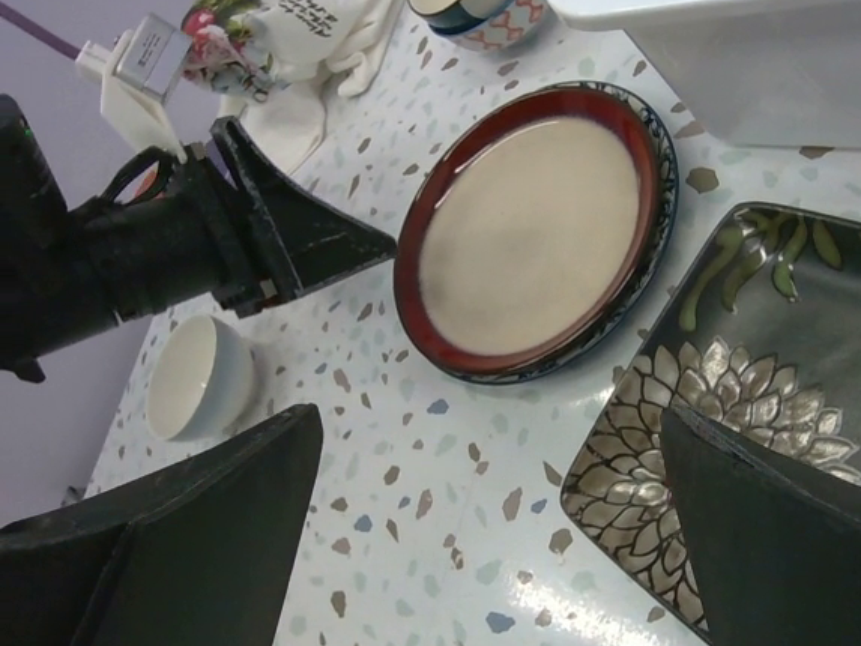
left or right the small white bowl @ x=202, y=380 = left
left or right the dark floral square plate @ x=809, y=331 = right
